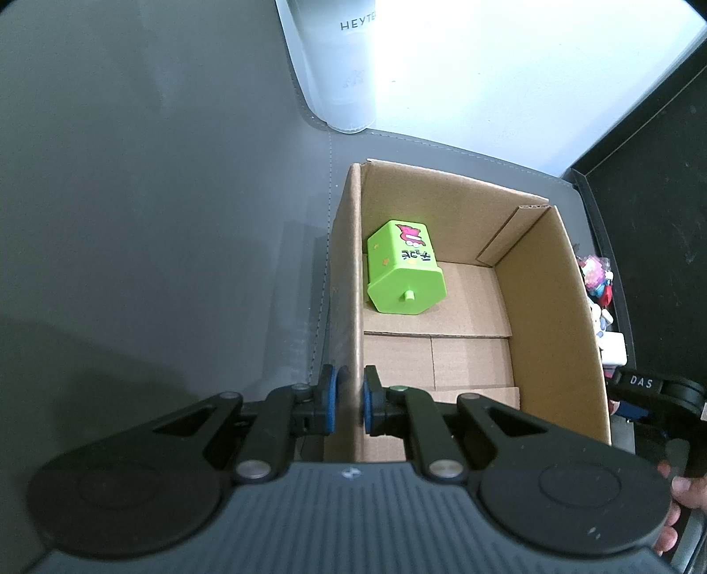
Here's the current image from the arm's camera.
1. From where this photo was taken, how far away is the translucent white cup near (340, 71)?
24 centimeters
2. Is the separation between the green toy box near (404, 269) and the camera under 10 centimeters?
no
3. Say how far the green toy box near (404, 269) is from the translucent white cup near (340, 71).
19 centimeters
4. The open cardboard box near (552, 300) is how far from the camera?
21 centimeters
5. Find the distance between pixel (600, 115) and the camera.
29 centimeters
